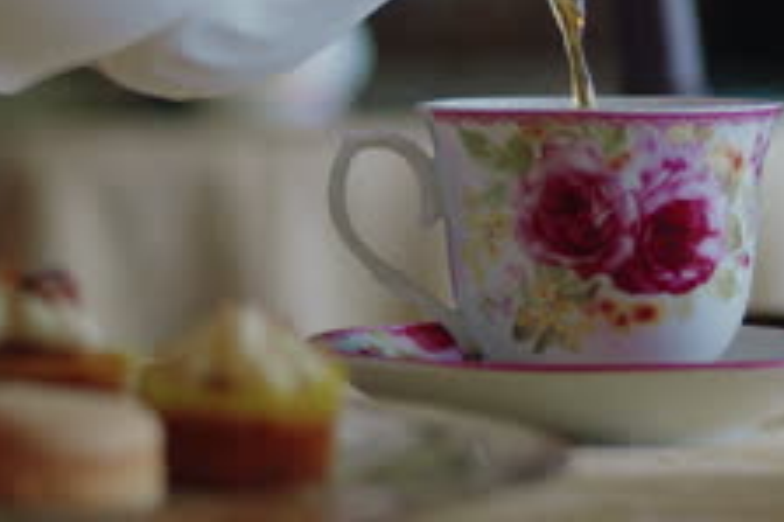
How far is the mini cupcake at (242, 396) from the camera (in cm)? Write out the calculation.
Edges: (138, 386), (346, 386)
True span ≈ 4.4 cm
Span in pixels = 346 - 138 = 208 px
Focal length ≈ 4170 px
Distance = focal length * true span / span in pixels = 4170 * 4.4 / 208 = 88.2 cm
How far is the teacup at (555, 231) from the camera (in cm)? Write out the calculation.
Edges: (328, 211), (760, 211)
True span ≈ 10.7 cm
Span in pixels = 760 - 328 = 432 px
Distance = focal length * true span / span in pixels = 4170 * 10.7 / 432 = 103.3 cm
